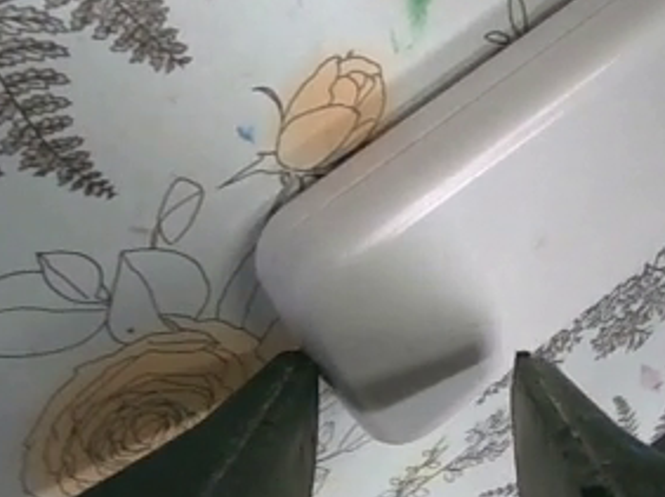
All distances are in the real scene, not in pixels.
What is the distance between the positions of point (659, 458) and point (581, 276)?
63mm

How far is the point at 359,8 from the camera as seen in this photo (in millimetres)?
124

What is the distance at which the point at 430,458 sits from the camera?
197 millimetres

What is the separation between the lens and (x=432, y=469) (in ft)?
0.656

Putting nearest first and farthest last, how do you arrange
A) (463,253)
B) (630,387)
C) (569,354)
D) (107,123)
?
(107,123)
(463,253)
(569,354)
(630,387)

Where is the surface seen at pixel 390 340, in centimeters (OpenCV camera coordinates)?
(0.9, 1.4, 14.0)

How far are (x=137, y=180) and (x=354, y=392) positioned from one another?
48 millimetres

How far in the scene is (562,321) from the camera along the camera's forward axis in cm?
15.9

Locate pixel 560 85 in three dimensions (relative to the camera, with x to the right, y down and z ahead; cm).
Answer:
(3.3, -2.3, 13.0)

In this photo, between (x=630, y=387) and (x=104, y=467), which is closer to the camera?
(x=104, y=467)

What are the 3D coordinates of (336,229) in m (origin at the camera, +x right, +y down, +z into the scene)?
(0.001, -0.003, 0.127)

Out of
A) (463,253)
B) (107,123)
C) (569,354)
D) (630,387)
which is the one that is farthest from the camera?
(630,387)

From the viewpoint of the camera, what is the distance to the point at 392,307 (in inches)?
5.34

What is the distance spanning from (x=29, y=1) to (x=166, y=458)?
0.166ft

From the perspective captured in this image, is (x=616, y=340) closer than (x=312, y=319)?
No

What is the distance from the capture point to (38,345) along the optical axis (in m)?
0.127

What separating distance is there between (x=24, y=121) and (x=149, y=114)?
0.049 ft

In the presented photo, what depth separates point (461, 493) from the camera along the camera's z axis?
21.3cm

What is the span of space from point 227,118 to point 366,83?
2.1cm

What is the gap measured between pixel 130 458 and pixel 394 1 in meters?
0.081

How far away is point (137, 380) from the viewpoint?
14.0 cm

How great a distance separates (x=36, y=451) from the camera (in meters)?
0.137

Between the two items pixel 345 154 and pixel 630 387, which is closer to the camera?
pixel 345 154
